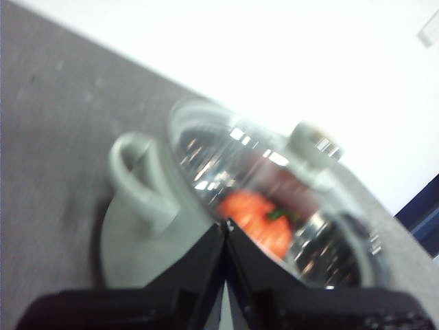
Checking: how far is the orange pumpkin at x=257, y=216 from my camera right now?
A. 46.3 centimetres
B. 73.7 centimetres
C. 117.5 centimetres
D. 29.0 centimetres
D. 29.0 centimetres
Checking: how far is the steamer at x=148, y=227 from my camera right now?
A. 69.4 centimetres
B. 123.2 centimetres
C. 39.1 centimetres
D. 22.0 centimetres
D. 22.0 centimetres
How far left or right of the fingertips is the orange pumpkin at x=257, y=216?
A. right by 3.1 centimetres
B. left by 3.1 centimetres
A. right by 3.1 centimetres
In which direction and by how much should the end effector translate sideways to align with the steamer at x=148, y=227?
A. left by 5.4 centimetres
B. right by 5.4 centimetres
A. left by 5.4 centimetres
